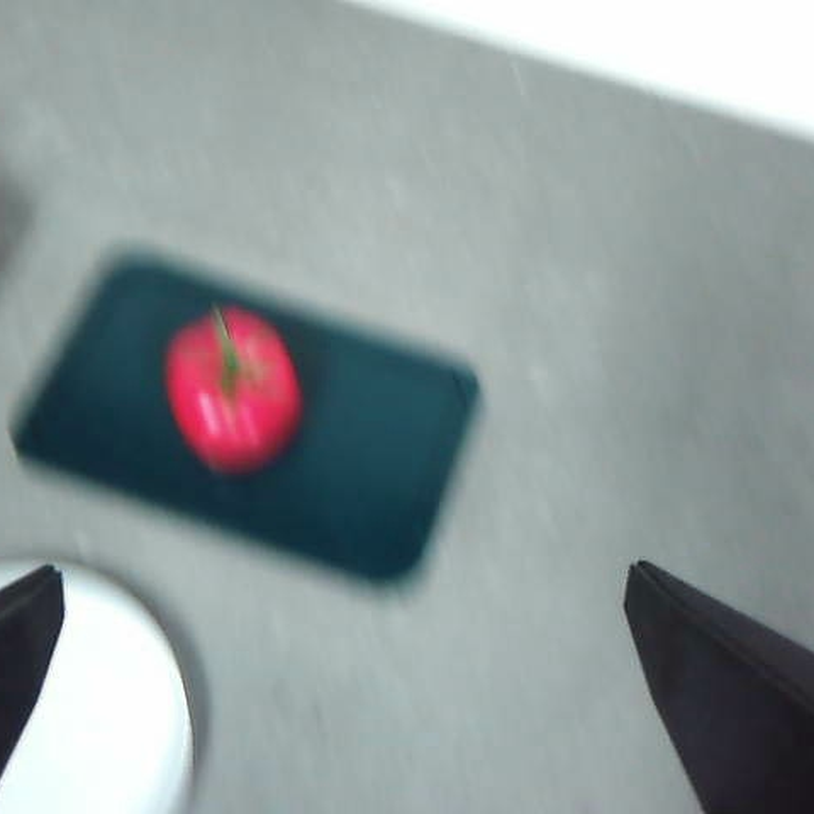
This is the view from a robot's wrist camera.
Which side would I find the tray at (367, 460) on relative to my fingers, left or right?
right
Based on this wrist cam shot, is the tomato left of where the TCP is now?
yes
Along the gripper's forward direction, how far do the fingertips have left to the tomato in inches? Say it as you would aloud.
twelve inches
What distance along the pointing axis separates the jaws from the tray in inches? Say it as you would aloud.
thirteen inches
